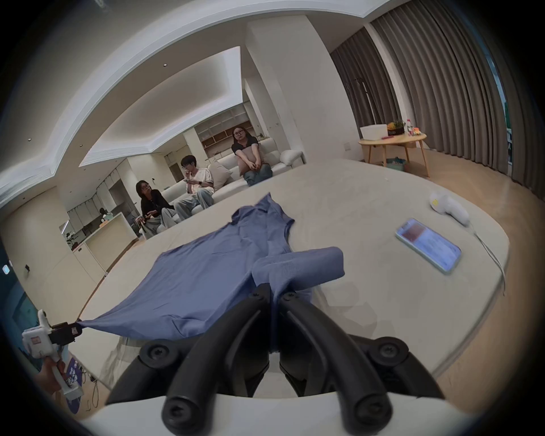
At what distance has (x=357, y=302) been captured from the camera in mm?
210

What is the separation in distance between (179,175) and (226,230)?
730.6 centimetres

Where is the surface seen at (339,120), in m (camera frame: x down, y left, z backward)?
(-1.193, -0.819, -1.624)

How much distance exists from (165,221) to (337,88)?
282.8 centimetres

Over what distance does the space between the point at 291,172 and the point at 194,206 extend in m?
1.568

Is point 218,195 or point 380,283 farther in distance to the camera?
point 218,195

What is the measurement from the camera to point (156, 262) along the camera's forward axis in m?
0.578

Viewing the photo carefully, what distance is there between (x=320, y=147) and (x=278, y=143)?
6.766 feet

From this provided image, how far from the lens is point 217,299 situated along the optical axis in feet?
0.816

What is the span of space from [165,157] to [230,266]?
7589 mm

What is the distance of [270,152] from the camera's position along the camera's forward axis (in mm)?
2352

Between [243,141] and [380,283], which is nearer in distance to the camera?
[380,283]

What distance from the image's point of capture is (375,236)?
0.994 ft

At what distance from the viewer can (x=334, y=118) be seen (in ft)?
5.286

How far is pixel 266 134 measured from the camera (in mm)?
3673

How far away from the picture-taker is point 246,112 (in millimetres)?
4731

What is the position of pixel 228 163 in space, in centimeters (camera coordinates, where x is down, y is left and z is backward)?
(-83.6, 66.8, -231.2)

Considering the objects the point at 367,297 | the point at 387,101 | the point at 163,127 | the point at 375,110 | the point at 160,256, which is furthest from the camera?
the point at 163,127

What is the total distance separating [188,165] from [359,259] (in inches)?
96.57

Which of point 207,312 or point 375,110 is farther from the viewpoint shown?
point 375,110

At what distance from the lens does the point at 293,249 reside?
14.91 inches

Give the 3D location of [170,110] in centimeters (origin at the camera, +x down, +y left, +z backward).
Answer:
(-282.6, 266.4, -306.6)

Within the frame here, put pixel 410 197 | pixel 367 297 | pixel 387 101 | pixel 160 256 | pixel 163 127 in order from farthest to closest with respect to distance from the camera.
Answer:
pixel 163 127 → pixel 387 101 → pixel 160 256 → pixel 410 197 → pixel 367 297
